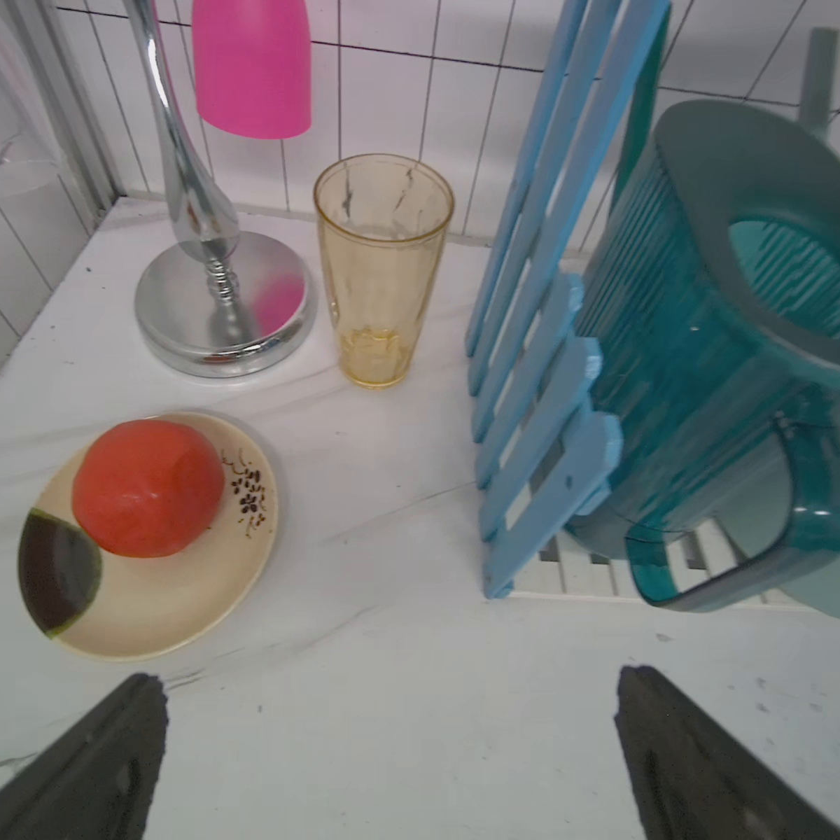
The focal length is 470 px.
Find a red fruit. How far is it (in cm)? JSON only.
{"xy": [147, 486], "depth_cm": 25.0}
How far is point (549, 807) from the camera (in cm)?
24.4
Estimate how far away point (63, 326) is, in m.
0.389
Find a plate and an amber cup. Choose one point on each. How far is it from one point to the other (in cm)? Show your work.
Plate: at (173, 596), depth ≈ 27.9 cm
Amber cup: at (382, 276), depth ≈ 27.3 cm
Offset in the image plane ≈ 21.5 cm
Depth offset = 27.9 - 27.3 = 0.6 cm
Distance = sqrt(offset in the image plane^2 + depth offset^2) = sqrt(21.5^2 + 0.6^2) = 21.5 cm
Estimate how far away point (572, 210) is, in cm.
20.7
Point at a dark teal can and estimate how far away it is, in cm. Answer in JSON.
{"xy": [735, 350], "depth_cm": 16.3}
